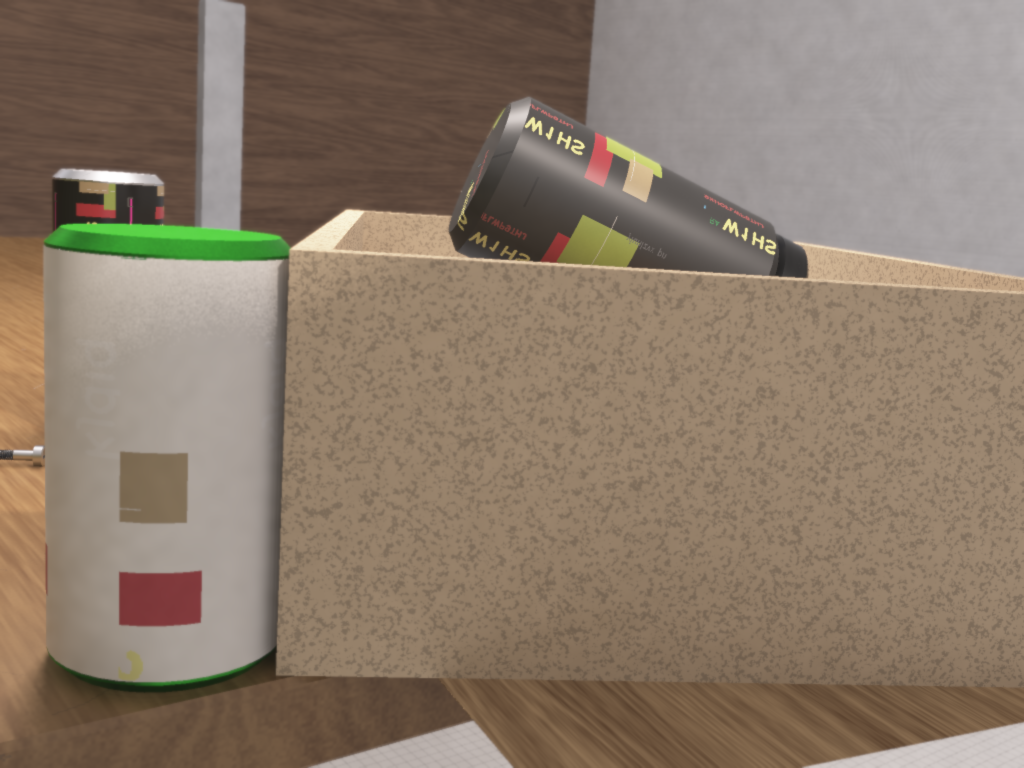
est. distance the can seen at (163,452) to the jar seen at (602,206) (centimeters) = 21.8
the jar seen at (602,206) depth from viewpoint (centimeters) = 43.7
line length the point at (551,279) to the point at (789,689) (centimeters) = 14.1
